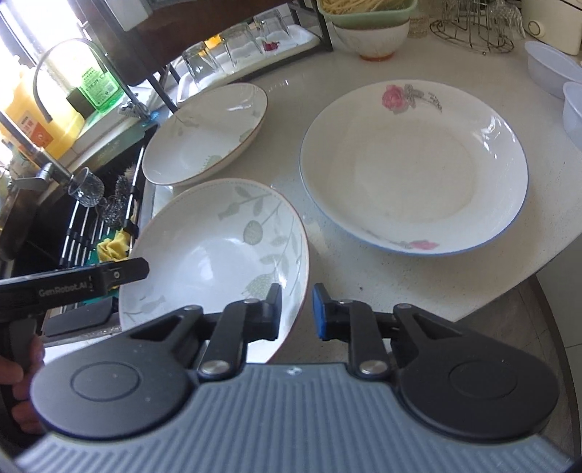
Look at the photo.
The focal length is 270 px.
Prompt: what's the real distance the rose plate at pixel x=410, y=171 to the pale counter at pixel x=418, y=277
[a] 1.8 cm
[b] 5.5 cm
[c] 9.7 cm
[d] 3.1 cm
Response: c

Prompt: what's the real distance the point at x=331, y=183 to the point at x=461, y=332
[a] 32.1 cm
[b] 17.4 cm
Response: b

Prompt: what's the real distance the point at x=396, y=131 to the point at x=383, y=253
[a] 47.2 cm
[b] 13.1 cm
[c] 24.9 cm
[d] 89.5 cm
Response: b

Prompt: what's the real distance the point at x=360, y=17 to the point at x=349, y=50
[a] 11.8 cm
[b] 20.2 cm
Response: a

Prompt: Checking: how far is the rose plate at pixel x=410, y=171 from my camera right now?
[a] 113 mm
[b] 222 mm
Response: b

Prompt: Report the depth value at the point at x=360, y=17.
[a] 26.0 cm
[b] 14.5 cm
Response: a

